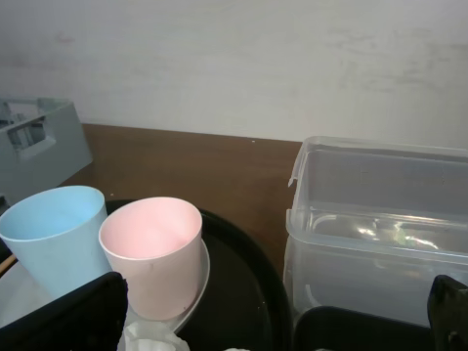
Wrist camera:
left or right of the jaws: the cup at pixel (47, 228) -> The cup at pixel (47, 228)? left.
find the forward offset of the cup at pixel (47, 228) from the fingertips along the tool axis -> Roughly 6.5 inches ahead of the tips.
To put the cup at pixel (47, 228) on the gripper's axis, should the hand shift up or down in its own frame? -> The gripper should go down.
